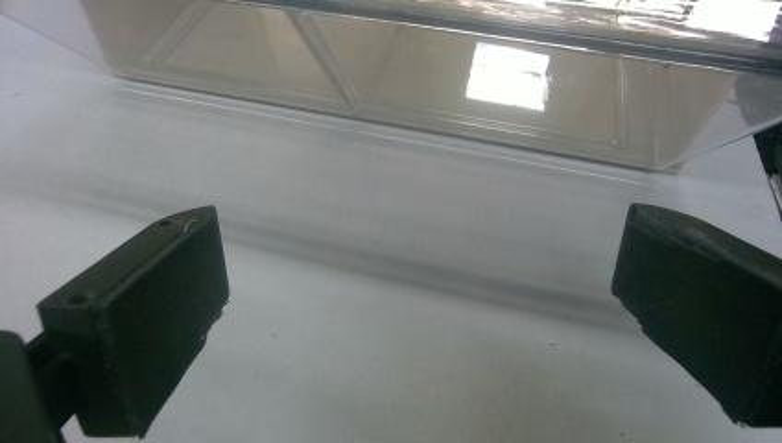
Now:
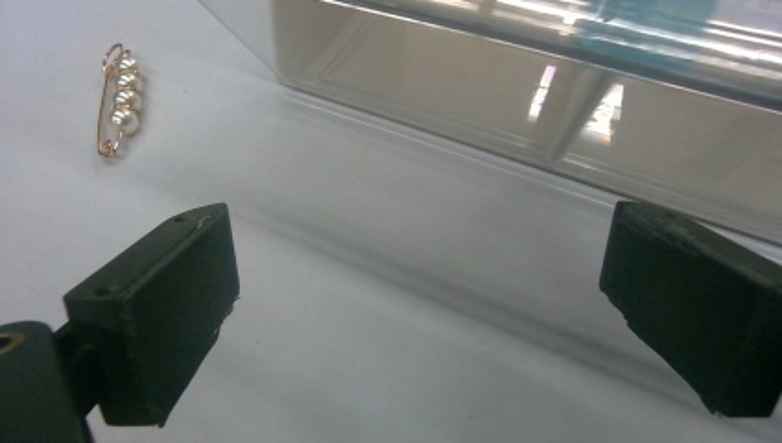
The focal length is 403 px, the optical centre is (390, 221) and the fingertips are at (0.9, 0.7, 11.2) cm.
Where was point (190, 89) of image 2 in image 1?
[22, 92]
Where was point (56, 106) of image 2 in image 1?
out of view
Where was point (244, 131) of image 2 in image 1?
[77, 125]
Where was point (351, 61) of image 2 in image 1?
[181, 46]
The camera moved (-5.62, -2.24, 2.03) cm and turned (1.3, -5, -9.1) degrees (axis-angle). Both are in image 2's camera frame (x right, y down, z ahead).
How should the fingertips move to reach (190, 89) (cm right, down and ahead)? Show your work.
Same point in image 1: (22, 92)
Lens distortion: small
With the camera's turn undone = (22, 92) rotated by (-1.3, 5, 9.1) degrees = (106, 61)
Disparity in x = 106 - 190 = -84 px
Pixels from centre = 106 - 390 = -284 px
Depth = (focal length * move right - pixels from centre * move ahead) / disparity = (403 * (-5.62) - (-284) * 2.03) / (-84) = (-2264.86 - (-576.52)) / (-84) = -1688.34 / (-84) = 20.1 cm
Right of the camera = (x - centre x) * depth / focal length = (190 - 390) * 20.1 / 403 = -10.0 cm
Down from the camera = (y - centre y) * depth / focal length = (89 - 221) * 20.1 / 403 = -6.6 cm
From the fingertips = (right, down, depth) - fingertips = (-10.0, -6.6, 20.1) - (0.9, 0.7, 11.2) = (-10.9, -7.3, 8.9) cm
Between the fingers? no
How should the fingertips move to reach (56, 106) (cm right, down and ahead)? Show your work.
Same point in image 1: out of view, so can't triangulate
Depth by eye ≈ 19.3 cm
Right of the camera ≈ -16.2 cm
Down from the camera ≈ -5.6 cm
From the fingertips = (right, down, depth) - fingertips = (-16.2, -5.6, 19.3) - (0.9, 0.7, 11.2) = (-17.1, -6.3, 8.1) cm
Between the fingers? no
